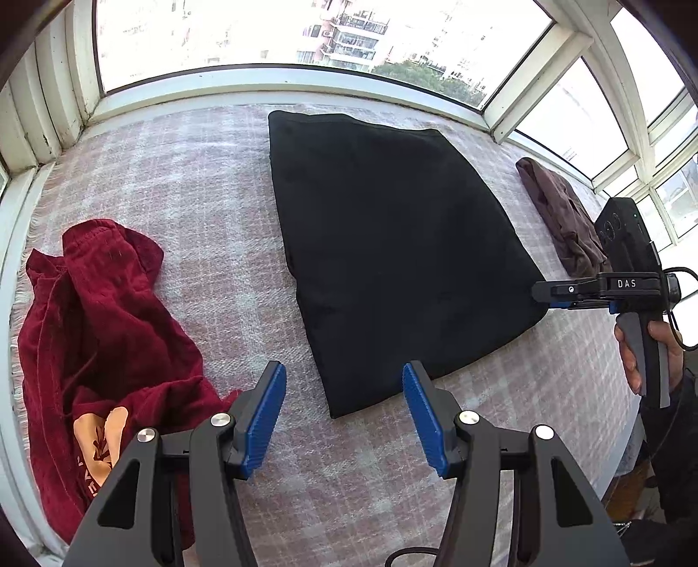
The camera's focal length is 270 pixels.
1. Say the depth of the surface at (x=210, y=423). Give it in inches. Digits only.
2.8
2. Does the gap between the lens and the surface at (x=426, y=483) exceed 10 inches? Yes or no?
no
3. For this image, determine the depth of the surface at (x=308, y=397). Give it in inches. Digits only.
6.0
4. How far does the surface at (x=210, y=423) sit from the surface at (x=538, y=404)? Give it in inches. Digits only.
11.1
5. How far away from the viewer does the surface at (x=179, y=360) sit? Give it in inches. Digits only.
4.9
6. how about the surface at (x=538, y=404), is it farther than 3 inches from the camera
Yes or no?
yes
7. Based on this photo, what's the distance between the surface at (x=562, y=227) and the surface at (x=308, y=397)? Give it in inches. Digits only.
16.5
